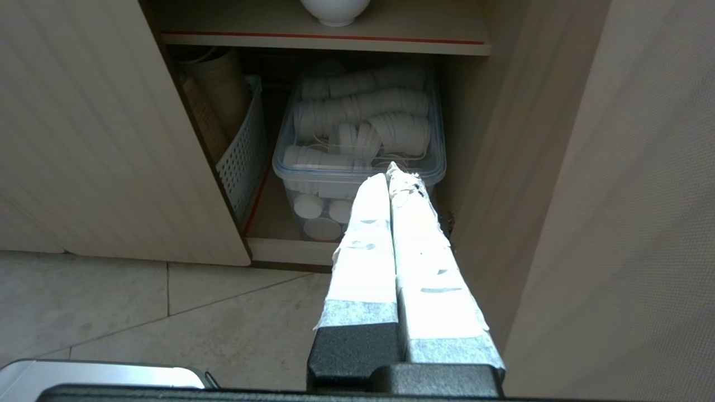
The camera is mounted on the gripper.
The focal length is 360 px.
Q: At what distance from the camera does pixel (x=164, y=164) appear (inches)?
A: Maybe 21.4in.
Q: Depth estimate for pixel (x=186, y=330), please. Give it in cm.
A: Roughly 74.3cm.
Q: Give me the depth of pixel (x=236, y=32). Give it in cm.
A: About 51.0cm from the camera.
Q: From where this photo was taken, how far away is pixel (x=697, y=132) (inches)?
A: 7.4in from the camera.
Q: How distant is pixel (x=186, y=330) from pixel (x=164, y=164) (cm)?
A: Best guess: 38.3cm.
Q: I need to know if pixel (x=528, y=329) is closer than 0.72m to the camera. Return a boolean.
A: True
